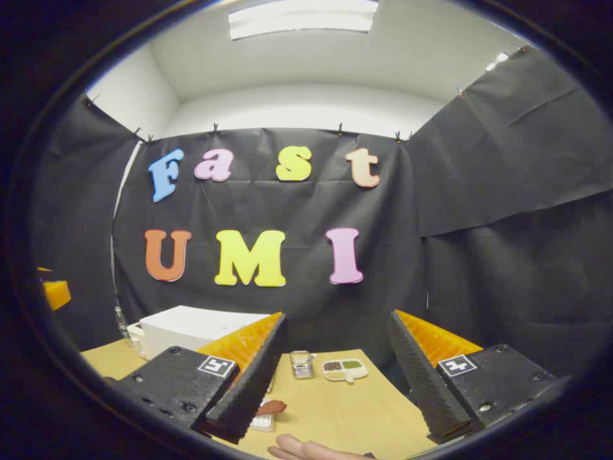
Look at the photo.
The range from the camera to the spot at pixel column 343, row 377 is 527 mm.
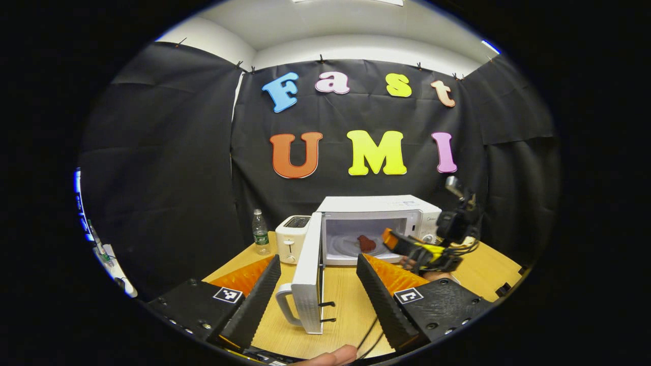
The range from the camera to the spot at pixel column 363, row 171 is 888 mm.
